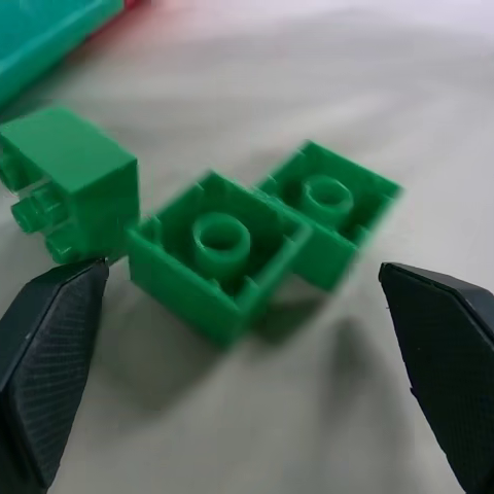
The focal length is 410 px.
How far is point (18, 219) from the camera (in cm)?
11.1
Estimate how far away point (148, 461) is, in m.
0.085
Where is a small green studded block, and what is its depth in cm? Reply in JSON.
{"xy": [71, 175], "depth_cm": 9.7}
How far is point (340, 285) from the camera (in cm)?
12.1
